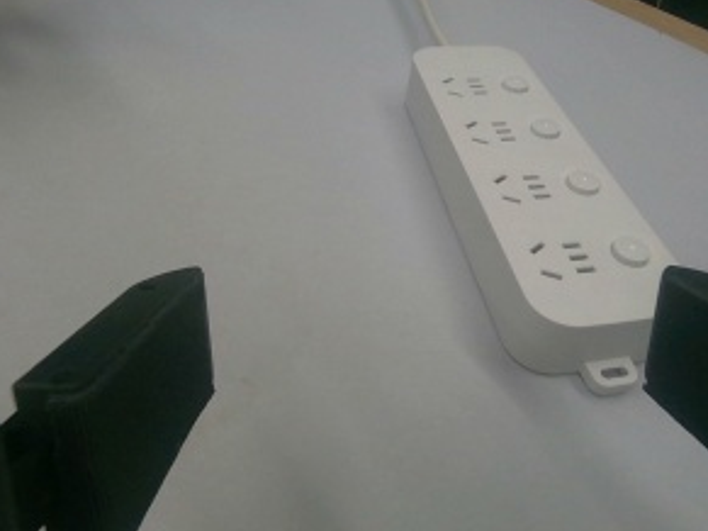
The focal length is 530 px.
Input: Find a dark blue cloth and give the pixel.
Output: Dark blue cloth not visible
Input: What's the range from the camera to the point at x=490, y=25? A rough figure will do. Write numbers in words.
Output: Forty centimetres
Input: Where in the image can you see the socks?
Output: Socks not visible
